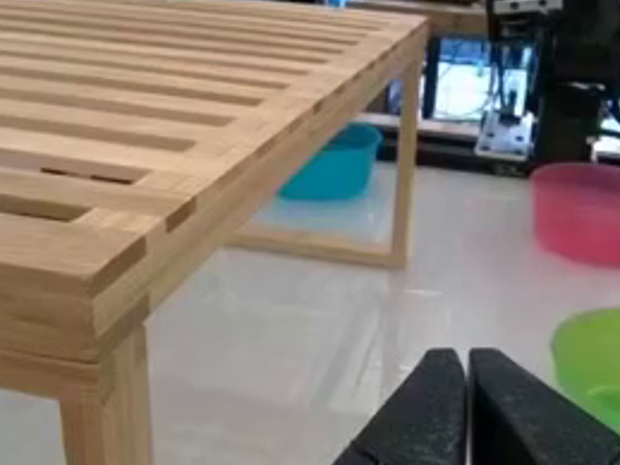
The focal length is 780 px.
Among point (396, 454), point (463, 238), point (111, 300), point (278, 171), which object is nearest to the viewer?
point (396, 454)

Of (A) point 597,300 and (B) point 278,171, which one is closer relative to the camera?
(B) point 278,171

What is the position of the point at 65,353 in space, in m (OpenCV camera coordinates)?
(-0.045, 0.023, 0.150)

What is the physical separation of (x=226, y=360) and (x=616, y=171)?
37.6 centimetres

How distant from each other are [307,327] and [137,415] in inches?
12.24

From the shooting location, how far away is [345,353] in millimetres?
448

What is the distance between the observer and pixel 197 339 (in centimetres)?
46.4

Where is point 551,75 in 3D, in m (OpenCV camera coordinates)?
(0.222, -0.144, 0.694)

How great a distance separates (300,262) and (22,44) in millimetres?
272

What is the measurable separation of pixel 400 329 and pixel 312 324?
0.055 meters

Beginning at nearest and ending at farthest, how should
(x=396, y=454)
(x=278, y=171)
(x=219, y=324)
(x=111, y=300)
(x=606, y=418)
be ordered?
(x=396, y=454)
(x=111, y=300)
(x=278, y=171)
(x=606, y=418)
(x=219, y=324)

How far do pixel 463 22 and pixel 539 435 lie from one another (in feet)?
7.130

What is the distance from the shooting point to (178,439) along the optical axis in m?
0.379

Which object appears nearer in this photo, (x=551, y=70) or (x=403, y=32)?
(x=403, y=32)

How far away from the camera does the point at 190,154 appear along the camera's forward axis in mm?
208

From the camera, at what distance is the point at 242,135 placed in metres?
0.228

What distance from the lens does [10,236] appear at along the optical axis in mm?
157

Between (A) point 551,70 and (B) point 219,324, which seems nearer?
(B) point 219,324

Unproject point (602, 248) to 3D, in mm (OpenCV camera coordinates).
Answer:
(218, 11, 558)

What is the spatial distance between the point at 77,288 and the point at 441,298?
15.40 inches

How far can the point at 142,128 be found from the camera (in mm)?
225

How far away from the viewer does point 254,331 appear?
0.470 m

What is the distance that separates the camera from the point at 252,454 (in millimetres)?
370
